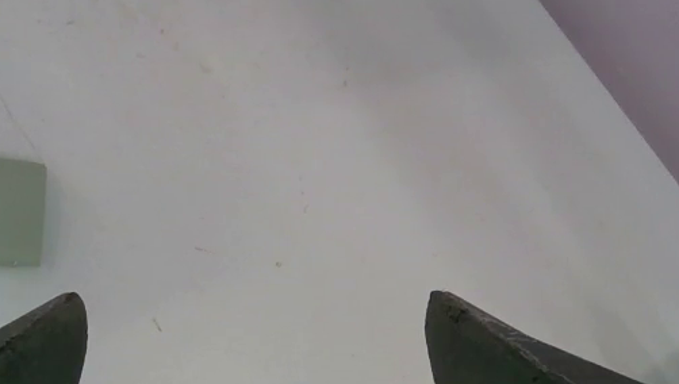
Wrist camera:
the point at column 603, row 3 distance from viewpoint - 81.6 cm.
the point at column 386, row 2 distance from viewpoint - 66.3 cm.
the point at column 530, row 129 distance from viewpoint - 65.5 cm.
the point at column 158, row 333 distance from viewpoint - 36.7 cm.
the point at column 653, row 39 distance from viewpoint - 78.2 cm.
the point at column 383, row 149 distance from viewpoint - 54.5 cm.
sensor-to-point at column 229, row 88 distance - 50.1 cm.
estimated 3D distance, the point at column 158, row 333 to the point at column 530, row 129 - 45.8 cm.
